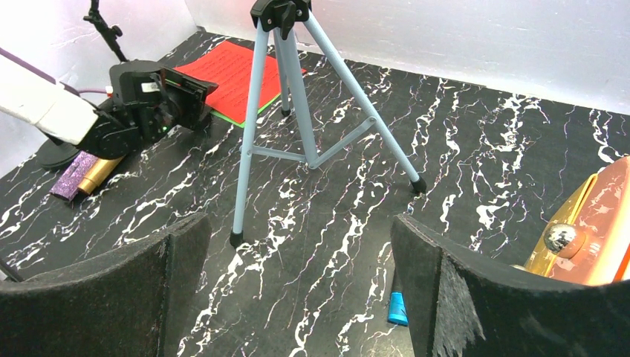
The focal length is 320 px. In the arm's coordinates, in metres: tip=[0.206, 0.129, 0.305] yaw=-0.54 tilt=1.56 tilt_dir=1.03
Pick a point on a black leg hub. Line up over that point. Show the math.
Black leg hub: pixel (270, 16)
Where the gripper would land: (347, 354)
Offset right in the image ≈ -0.036 m
Offset up in the image ≈ 0.244 m
Image right, in the arm's axes = (cos(yaw), sin(yaw)) = (cos(-0.54), sin(-0.54)) = (0.858, -0.514)
Image up, in the arm's axes = (-sin(yaw), cos(yaw)) = (0.514, 0.858)
Move = offset right * image right + offset up * image up = -0.036 * (0.858, -0.514) + 0.244 * (0.514, 0.858) = (0.095, 0.228) m
New position = tip + move = (0.206, 0.129) + (0.095, 0.228) = (0.301, 0.357) m
Distance to move = sqrt(0.095^2 + 0.228^2) = 0.247 m
Lined up before the move (within 0.02 m)? 0.247 >= 0.02, so no
